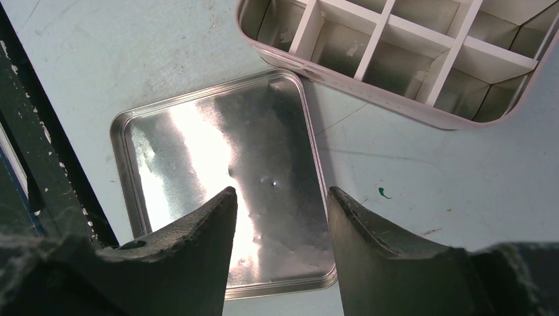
- how much left or right till im lined up with the tray at pixel (222, 136)
I need it in cm. Use a full sentence.
- Measured left/right from the fingertips, the tray at pixel (222, 136) sits 5.2 cm left.
- How far must I push the gripper forward so the fingertips line up with the tray at pixel (222, 136)? I need it in cm. Use a full sentence.
- Along the tool axis, the tray at pixel (222, 136) sits beyond the tool tip by 9.5 cm.
